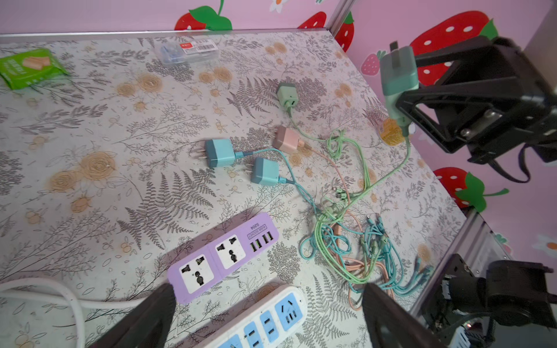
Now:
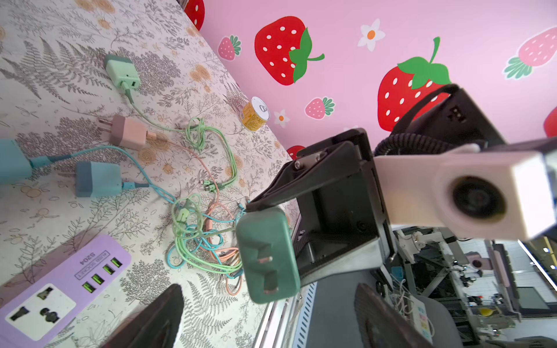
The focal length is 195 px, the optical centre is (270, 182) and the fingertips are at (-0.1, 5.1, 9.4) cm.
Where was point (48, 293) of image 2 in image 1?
[233, 241]
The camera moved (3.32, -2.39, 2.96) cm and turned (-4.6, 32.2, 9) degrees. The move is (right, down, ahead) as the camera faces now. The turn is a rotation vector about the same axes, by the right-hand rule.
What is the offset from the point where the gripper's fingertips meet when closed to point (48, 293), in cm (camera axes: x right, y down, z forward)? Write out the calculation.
Match in image 1: (233, 241)
Lens distortion: small
Corrected for the turn = (233, 241) rotated by (4.6, -32.2, -9) degrees = (106, 256)
Disparity in x = 106 - 48 = 58 px
Pixels from centre = 106 - 270 = -164 px
Depth = (focal length · move right - pixels from centre · move ahead) / disparity = (195 · 3.32 - (-164) · 2.96) / 58 = (647.4 - (-485.44)) / 58 = 1132.84 / 58 = 19.5 cm
Right of the camera ≈ -22.3 cm
Down from the camera ≈ 10.3 cm
From the fingertips = (right, down, depth) - fingertips = (-22.3, 10.3, 19.5) - (-0.1, 5.1, 9.4) = (-22.2, 5.2, 10.1) cm
Between the fingers? no
